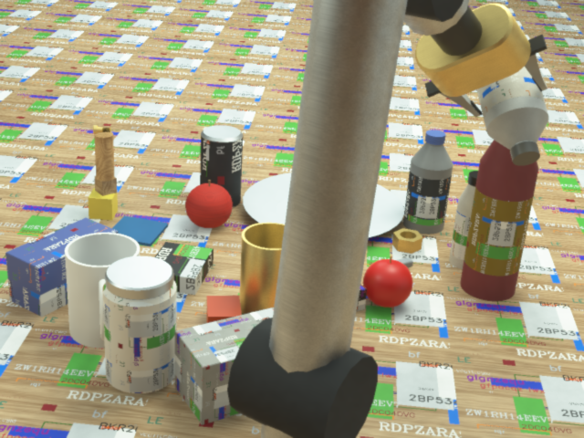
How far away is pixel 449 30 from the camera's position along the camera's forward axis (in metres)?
0.848

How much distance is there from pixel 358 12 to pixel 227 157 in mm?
788

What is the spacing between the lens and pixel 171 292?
96.7cm

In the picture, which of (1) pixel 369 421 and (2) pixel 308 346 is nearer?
(2) pixel 308 346

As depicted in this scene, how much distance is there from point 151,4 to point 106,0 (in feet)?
0.444

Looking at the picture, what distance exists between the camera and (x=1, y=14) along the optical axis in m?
2.463

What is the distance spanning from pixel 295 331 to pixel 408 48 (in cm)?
178.9

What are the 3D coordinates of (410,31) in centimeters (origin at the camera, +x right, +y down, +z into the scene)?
(33.5, -53.2, 255.6)

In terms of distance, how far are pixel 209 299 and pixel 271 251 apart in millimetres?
106

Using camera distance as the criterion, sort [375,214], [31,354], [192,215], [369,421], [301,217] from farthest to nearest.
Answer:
[375,214], [192,215], [31,354], [369,421], [301,217]

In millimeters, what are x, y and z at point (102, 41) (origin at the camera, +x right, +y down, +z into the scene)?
(-478, -448, 2276)

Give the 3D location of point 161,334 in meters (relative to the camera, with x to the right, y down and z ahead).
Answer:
(-0.140, 0.124, 0.970)

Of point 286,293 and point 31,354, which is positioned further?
point 31,354

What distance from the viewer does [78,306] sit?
1.057m

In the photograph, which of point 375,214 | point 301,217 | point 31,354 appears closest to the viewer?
point 301,217

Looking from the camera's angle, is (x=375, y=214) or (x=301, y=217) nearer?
(x=301, y=217)

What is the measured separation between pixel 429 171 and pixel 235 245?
1.019ft

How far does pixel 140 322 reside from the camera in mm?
951

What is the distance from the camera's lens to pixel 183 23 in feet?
8.169

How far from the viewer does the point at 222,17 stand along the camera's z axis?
257.2cm

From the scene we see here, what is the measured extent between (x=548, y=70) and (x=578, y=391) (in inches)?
54.64

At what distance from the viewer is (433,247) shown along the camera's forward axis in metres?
1.360

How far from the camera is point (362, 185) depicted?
669 mm
